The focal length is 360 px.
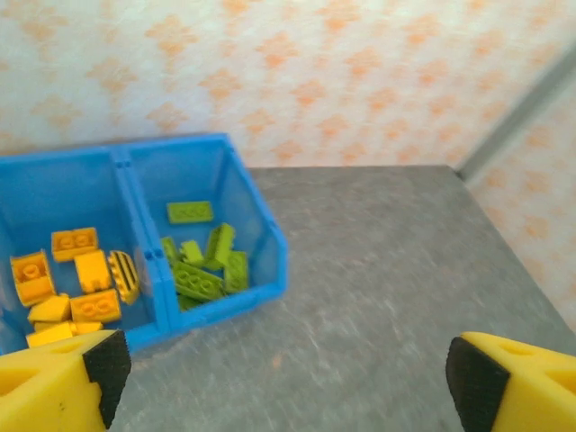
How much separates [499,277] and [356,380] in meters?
0.385

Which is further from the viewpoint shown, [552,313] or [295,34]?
[552,313]

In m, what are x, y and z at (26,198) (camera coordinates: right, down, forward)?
(-0.320, -0.023, 0.436)

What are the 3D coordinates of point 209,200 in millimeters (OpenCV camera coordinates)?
(-122, -27, 580)

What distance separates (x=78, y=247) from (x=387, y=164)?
61.5 centimetres

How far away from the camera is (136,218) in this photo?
394mm

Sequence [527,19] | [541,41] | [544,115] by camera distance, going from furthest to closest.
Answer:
[544,115] → [541,41] → [527,19]

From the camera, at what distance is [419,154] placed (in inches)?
31.12

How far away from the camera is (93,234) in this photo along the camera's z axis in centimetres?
45.4

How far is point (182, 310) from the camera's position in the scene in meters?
0.446

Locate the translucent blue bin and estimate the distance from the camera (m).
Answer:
(193,148), 0.503 m

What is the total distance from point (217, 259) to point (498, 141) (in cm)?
68.7

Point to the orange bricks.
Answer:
(93, 269)

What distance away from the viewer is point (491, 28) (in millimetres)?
566

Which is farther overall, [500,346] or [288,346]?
[288,346]

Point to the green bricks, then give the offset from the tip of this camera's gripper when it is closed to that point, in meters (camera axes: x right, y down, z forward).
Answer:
(202, 265), offset (-0.111, 0.031, 0.388)

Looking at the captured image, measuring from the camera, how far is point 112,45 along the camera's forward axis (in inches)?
16.90

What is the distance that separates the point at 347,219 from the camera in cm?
64.7

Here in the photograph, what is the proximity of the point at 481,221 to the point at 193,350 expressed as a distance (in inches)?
25.38

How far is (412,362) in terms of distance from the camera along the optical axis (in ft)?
1.673
